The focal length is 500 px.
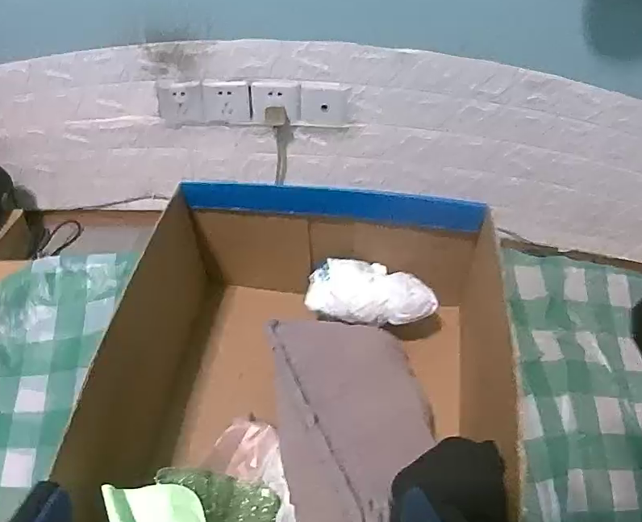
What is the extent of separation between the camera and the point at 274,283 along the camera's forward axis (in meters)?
0.415

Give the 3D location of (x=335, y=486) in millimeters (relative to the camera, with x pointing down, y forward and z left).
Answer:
(116, 238, -10)

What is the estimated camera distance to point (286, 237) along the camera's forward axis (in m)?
0.375

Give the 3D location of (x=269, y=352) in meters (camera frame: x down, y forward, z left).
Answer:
(0.071, 0.377, 0.039)

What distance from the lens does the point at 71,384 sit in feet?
1.184

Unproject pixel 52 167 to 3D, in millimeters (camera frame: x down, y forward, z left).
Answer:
(-223, 940, 561)

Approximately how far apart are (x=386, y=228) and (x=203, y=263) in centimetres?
15.5

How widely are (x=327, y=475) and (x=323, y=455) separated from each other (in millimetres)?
12

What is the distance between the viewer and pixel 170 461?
0.311 meters

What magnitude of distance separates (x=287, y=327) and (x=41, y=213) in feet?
3.104

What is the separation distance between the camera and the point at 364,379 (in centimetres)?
30.8

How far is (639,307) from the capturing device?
0.353 feet

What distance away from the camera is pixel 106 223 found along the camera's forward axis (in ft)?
3.388

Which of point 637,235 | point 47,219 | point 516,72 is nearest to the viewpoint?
point 516,72

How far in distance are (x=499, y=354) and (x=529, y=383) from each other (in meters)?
0.129

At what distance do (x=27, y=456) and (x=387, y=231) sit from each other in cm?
32.4

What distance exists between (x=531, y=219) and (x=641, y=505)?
730mm

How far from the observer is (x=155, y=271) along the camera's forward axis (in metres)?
0.318

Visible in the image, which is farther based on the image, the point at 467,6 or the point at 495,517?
the point at 467,6

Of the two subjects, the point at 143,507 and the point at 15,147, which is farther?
the point at 15,147

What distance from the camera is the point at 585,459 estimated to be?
1.088 ft

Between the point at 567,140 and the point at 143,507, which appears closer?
the point at 143,507

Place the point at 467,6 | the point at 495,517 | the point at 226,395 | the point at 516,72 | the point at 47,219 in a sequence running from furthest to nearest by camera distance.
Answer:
1. the point at 47,219
2. the point at 516,72
3. the point at 467,6
4. the point at 226,395
5. the point at 495,517
